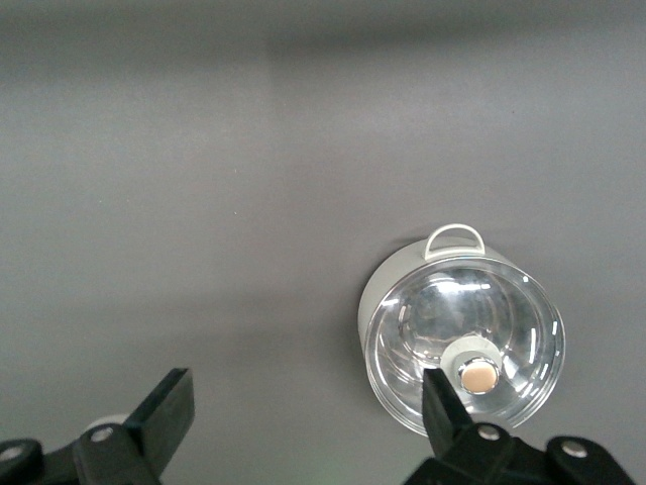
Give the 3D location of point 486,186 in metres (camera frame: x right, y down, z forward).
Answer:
(0.232, -0.083, 0.565)

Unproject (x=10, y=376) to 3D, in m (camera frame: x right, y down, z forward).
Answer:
(-0.523, 0.220, 0.643)

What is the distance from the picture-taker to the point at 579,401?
0.619m

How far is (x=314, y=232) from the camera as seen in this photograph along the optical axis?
585 mm

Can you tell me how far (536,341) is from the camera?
49.8 cm

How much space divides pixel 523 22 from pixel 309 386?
615 millimetres

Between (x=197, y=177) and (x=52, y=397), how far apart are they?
45.1 cm

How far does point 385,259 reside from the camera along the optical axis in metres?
0.589

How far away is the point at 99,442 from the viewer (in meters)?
0.104

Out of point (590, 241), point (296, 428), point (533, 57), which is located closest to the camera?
point (533, 57)

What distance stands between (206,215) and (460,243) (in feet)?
1.192

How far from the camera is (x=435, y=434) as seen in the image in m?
0.130

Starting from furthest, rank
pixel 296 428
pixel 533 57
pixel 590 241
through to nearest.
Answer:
pixel 296 428, pixel 590 241, pixel 533 57

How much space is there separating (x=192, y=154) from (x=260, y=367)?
1.138 ft

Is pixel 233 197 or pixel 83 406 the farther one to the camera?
pixel 83 406

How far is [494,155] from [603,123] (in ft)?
0.509

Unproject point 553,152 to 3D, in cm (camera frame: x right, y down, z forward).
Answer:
(32.5, -13.1, 55.2)

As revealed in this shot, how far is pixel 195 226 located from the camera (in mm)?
589

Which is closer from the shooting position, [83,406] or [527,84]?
[527,84]

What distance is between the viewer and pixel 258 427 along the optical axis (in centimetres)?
64.7

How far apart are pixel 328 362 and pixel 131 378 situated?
1.068 ft

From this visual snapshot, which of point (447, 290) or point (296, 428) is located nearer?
point (447, 290)

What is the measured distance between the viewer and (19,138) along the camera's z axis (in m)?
0.574
